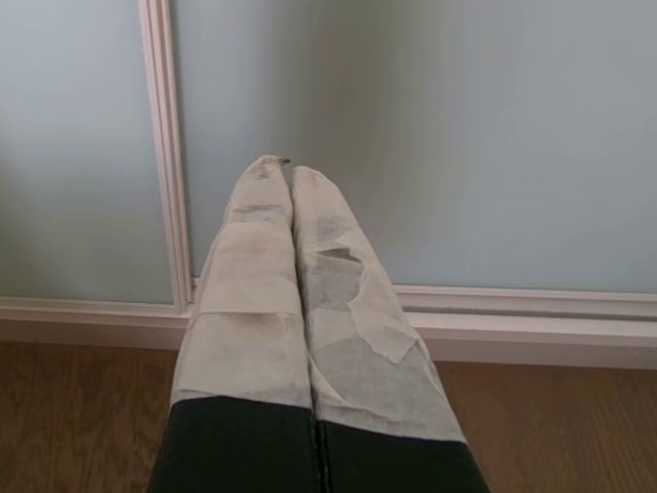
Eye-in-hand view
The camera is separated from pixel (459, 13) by 486 mm.
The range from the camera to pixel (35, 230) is 677 mm.
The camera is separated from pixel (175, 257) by 727 mm.
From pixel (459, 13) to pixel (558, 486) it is 620 mm.
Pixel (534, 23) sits 499 mm from the camera.
